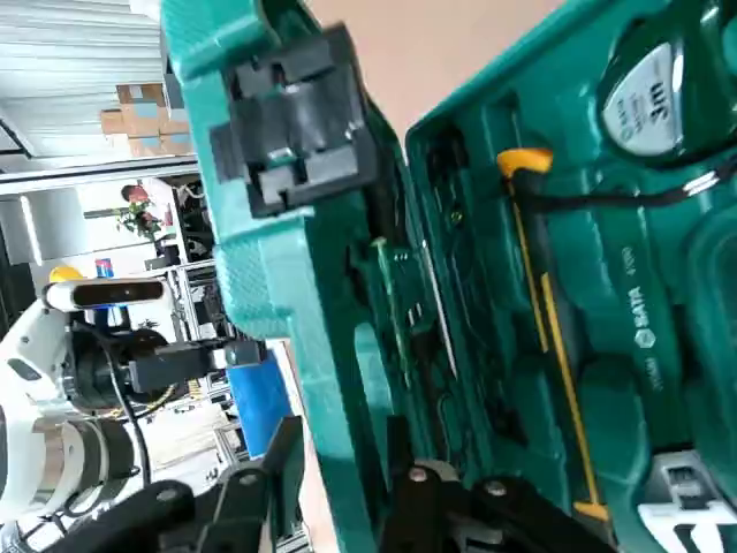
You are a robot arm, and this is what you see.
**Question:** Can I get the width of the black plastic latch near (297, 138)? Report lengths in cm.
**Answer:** 4.5cm

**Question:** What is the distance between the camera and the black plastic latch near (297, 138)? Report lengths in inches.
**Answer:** 4.7in

